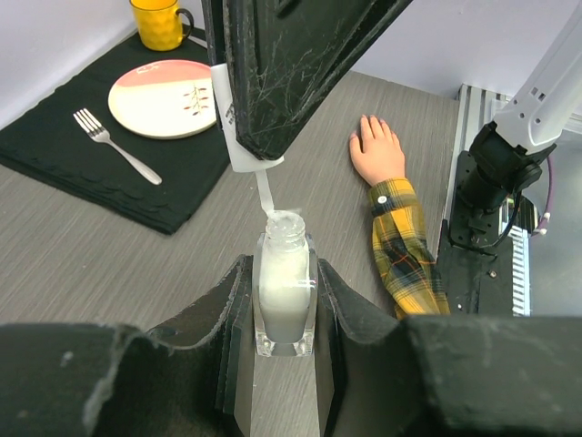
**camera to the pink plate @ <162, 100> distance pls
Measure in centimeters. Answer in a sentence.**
Looking through the camera, the pink plate @ <162, 100> is about 62.2 cm away.

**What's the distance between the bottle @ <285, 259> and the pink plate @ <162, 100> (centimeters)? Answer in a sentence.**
The direct distance between the bottle @ <285, 259> and the pink plate @ <162, 100> works out to 60.0 cm.

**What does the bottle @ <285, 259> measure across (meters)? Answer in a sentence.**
To grasp the bottle @ <285, 259>, the gripper must open about 0.020 m.

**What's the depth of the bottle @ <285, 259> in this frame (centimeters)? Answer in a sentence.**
Seen from the camera, the bottle @ <285, 259> lies at a depth of 11.2 cm.

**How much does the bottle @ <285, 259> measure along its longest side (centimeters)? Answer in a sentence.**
End to end, the bottle @ <285, 259> spans about 4.9 cm.

